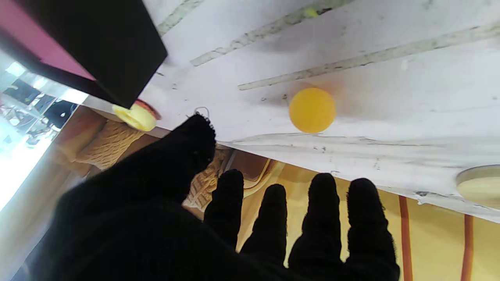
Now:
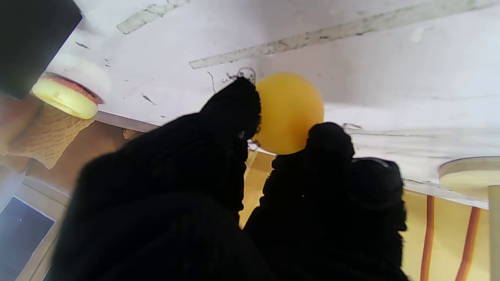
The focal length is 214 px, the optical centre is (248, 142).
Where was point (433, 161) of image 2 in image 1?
[448, 171]
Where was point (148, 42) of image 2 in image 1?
[210, 71]
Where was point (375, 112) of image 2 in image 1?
[386, 124]
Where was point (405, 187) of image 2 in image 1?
[431, 202]
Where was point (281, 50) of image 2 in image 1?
[307, 76]
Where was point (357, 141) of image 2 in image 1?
[376, 152]
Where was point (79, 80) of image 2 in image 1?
[147, 100]
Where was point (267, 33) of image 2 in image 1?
[298, 65]
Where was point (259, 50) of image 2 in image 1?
[292, 76]
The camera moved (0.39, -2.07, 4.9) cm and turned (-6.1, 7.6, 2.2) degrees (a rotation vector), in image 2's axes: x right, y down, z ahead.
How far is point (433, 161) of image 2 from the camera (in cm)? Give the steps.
Match in image 1: (448, 171)
Lens distortion: small
With the camera's turn undone = (448, 171) rotated by (6.1, -7.6, -2.2) degrees = (400, 140)
Parallax in x = 400 − 433 = -33 px
Pixels from centre = 400 − 248 = 152 px
Depth = (focal length × move right − pixels from centre × move ahead) ÷ parallax = (214 × 0.39 − 152 × 4.9) ÷ (-33) = (83.46 − 744.8) ÷ (-33) = -661.34 ÷ (-33) = 20.0 cm
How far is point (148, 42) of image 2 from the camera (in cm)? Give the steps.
Match in image 1: (210, 71)
Lens distortion: small
With the camera's turn undone = (210, 71) rotated by (6.1, -7.6, -2.2) degrees = (174, 44)
Parallax in x = 174 − 148 = 26 px
Pixels from centre = 174 − 248 = -74 px
Depth = (focal length × move right − pixels from centre × move ahead) ÷ parallax = (214 × 0.39 − (-74) × 4.9) ÷ 26 = (83.46 − (-362.6)) ÷ 26 = 446.06 ÷ 26 = 17.2 cm
